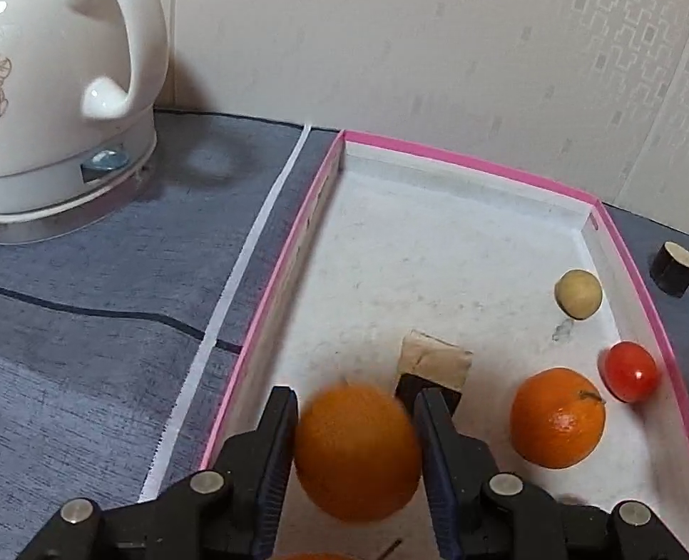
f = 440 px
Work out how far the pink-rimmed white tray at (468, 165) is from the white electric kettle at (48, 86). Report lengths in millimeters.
254
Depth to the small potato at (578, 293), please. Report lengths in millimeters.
206
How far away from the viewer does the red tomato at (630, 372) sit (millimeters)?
169
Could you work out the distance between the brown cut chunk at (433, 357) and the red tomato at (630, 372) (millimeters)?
105
